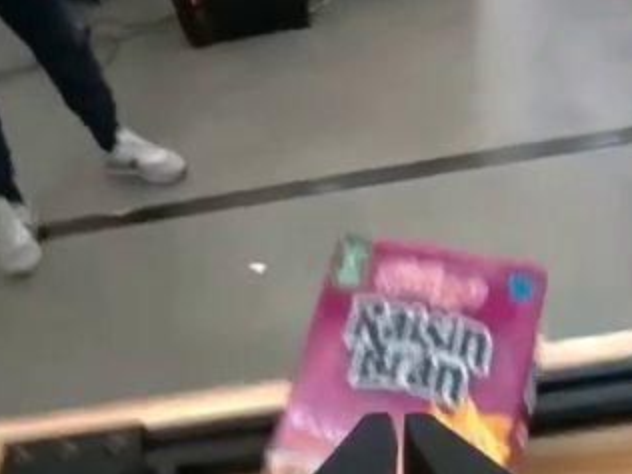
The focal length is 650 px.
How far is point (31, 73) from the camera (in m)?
2.43
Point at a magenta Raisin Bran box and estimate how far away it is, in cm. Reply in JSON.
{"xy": [427, 317], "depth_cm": 20.5}
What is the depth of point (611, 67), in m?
1.90
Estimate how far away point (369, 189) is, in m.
1.70
